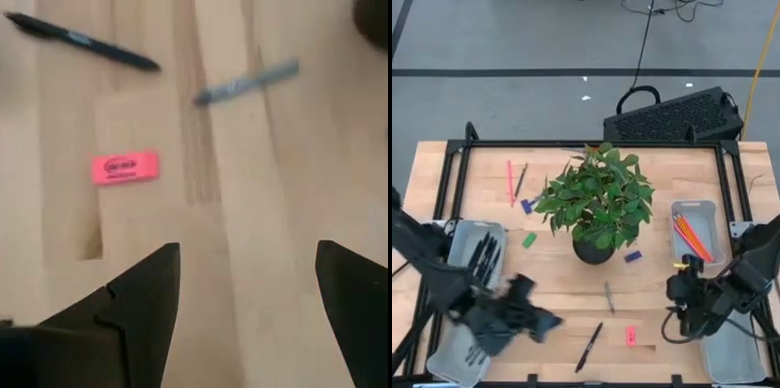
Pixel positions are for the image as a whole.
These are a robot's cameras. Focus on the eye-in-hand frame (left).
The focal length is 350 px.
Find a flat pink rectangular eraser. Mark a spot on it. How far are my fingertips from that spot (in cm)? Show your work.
Where the fingertips would meet: at (247, 255), depth ≈ 10.9 cm
Flat pink rectangular eraser: at (124, 167), depth ≈ 26.8 cm
Ahead = object depth - fingertip depth = 26.8 - 10.9 = 15.9 cm
Right of the fingertips ≈ -7.9 cm
Down from the fingertips ≈ -4.0 cm
Total distance = √(ahead² + right² + down²) = √(15.9² + (-7.9)² + (-4.0)²) = 18.2 cm
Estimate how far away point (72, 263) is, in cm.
26.2
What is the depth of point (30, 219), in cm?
27.0
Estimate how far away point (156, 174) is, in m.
0.269
